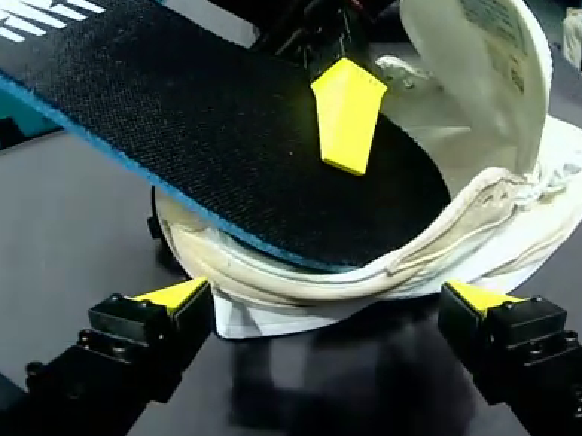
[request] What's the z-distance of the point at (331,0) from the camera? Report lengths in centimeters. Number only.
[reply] 12.6
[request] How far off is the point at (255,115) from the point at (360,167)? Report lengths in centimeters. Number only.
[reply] 4.2
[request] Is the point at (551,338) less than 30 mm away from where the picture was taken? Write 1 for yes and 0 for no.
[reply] 0
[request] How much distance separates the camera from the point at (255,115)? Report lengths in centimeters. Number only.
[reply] 9.5
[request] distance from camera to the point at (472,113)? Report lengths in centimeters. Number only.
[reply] 12.7
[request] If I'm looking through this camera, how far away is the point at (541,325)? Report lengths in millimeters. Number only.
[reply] 60
